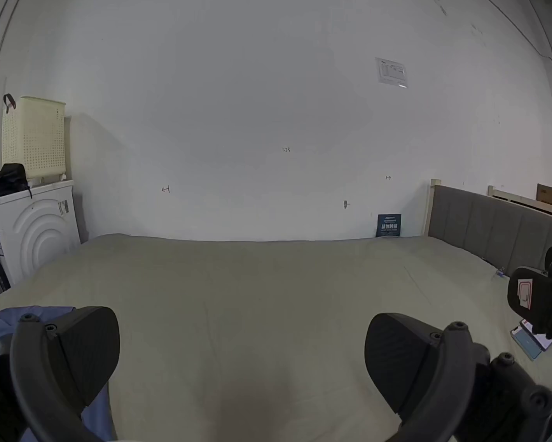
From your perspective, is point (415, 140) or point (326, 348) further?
point (415, 140)

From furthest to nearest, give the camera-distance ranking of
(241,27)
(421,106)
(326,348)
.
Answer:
1. (421,106)
2. (241,27)
3. (326,348)

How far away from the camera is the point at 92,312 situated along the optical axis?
6.4 cm

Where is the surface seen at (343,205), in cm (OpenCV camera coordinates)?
(37.6, -8.3, 118.5)

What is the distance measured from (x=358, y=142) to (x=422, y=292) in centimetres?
81.8

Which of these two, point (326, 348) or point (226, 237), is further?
point (226, 237)

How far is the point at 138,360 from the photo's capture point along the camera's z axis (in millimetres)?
346

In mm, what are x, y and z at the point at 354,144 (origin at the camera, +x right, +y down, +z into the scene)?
(433, -403, 1106)

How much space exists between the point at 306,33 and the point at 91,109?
1337 mm

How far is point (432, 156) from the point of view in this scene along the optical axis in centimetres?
116.5

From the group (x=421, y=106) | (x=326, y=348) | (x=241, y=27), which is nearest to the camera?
(x=326, y=348)

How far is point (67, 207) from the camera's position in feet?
2.779

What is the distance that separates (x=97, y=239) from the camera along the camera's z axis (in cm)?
94.3

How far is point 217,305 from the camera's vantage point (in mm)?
579

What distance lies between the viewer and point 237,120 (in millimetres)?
1013

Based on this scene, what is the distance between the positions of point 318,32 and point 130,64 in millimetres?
1085

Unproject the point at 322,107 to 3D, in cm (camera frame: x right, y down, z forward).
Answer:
(25.7, -58.3, 103.9)

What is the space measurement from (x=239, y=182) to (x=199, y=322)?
75.2 centimetres

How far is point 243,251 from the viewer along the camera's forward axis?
98.3 centimetres

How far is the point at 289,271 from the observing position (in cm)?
80.5

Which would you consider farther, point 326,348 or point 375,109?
point 375,109

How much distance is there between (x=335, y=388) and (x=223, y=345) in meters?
0.259

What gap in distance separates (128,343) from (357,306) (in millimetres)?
611
